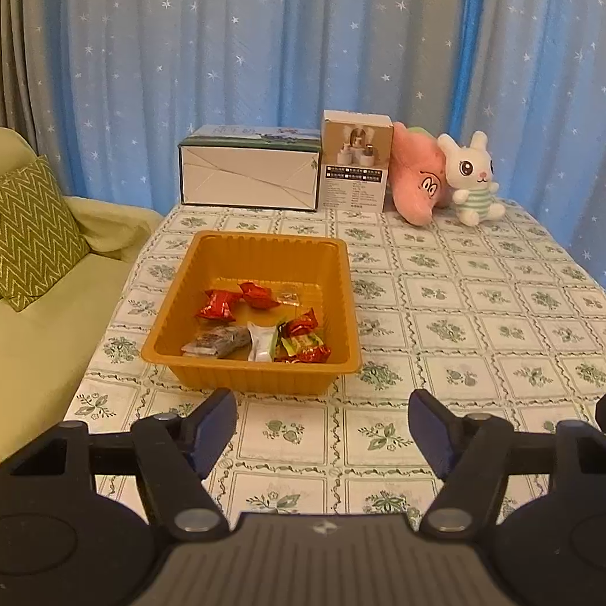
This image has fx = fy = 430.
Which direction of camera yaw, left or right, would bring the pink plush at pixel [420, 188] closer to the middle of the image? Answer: Right.
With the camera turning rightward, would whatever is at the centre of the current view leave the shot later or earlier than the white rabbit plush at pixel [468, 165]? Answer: Earlier.
